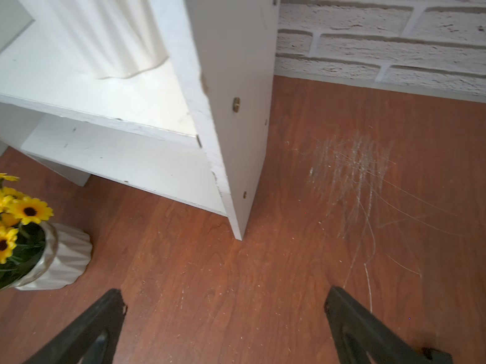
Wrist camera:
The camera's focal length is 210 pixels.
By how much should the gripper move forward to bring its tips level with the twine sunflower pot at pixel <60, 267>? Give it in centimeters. 14.8 cm.
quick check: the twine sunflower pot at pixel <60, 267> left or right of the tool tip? Left.
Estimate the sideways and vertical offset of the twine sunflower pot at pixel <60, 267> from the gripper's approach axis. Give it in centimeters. 23.9 cm left, 14.2 cm down.
